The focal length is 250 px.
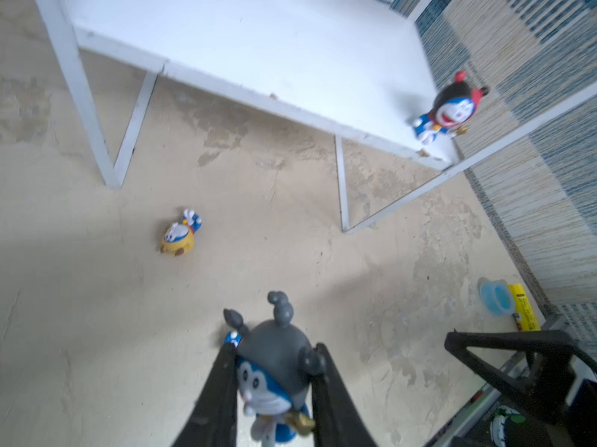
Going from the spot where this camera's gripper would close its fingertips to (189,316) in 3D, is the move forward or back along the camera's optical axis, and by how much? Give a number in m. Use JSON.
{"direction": "forward", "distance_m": 0.144}

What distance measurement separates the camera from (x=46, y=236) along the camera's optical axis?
0.210m

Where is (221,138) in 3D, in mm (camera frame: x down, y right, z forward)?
(-106, -103, 323)

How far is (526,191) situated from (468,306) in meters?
0.290

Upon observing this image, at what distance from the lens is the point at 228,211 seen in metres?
0.292

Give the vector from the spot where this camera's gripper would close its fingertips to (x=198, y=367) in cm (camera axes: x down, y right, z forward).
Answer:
(7.5, -8.6, 13.3)

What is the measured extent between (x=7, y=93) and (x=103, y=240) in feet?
0.580

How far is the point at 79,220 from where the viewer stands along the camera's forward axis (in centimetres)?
22.5

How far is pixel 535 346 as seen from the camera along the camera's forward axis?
0.199m

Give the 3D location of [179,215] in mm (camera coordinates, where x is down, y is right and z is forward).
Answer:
(-9, -131, 267)

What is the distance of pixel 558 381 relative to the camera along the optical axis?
19.9 centimetres

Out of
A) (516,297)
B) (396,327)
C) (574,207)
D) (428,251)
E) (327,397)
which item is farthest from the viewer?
(574,207)

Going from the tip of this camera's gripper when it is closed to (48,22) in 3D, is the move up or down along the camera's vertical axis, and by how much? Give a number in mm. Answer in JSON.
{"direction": "up", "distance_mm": 139}

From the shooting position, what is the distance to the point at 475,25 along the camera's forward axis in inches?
21.47

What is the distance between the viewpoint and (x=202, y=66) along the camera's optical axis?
0.142 metres

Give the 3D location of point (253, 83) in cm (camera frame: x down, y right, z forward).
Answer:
(-8.3, -2.9, 15.4)

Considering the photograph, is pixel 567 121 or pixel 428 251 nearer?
pixel 428 251

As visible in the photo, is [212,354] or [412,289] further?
[412,289]

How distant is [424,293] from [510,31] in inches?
20.26

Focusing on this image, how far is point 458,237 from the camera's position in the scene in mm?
469

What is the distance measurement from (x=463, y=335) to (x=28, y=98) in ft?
1.536

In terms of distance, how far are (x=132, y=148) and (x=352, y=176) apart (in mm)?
303

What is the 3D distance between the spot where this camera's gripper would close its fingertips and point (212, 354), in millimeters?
174

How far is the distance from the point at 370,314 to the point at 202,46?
31.5cm

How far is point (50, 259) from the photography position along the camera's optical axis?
0.677ft

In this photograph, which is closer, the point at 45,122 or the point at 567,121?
the point at 45,122

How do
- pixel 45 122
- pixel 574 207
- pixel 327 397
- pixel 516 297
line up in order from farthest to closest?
pixel 574 207 → pixel 516 297 → pixel 45 122 → pixel 327 397
